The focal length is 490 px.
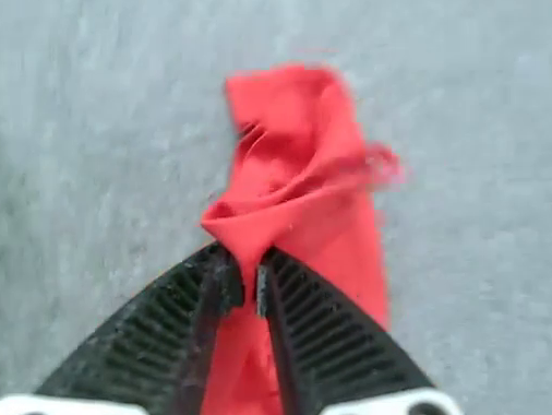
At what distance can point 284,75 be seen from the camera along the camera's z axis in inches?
11.23

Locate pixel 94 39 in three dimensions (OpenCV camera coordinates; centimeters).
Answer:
(-11.0, -10.2, 30.0)

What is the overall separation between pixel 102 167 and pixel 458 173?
9.45 inches

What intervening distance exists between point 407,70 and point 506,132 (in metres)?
0.090

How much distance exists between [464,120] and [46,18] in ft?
0.945

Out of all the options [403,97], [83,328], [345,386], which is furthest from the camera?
[403,97]

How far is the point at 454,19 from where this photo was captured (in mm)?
374

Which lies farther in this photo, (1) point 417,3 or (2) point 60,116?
(1) point 417,3

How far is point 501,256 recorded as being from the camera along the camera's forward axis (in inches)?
13.75

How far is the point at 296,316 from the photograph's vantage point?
0.107m

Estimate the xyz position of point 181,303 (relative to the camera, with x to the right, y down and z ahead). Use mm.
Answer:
(-21, 21, 112)

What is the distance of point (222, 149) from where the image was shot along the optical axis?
31.0 centimetres

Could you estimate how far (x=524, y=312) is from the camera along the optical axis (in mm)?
347

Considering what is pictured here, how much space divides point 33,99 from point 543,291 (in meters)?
0.357

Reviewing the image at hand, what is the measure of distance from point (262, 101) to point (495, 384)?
239 millimetres

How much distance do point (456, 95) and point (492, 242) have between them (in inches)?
4.33

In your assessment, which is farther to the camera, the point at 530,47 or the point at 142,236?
the point at 530,47

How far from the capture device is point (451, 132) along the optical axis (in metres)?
0.357

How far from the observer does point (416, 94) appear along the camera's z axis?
35.3cm

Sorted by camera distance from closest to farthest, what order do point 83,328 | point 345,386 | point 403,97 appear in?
point 345,386 → point 83,328 → point 403,97

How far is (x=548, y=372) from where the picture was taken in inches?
13.53

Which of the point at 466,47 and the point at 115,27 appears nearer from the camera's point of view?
the point at 115,27

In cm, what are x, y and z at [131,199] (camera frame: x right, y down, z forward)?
(-8.4, -0.5, 29.0)
